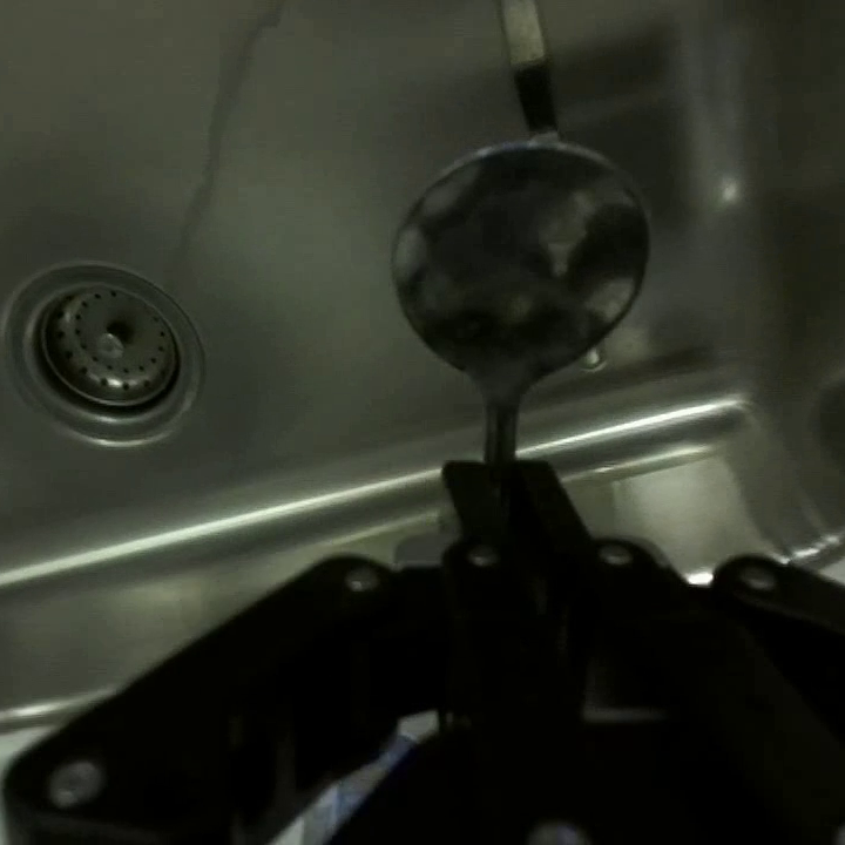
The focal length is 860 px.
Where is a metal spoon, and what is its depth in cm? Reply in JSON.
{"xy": [520, 258], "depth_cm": 15.6}
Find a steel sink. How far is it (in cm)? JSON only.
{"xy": [310, 352], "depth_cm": 47.3}
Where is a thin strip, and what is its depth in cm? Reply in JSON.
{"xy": [524, 48], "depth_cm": 38.0}
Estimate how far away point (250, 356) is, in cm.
47.6
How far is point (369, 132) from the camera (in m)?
0.404
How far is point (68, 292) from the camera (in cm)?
46.1
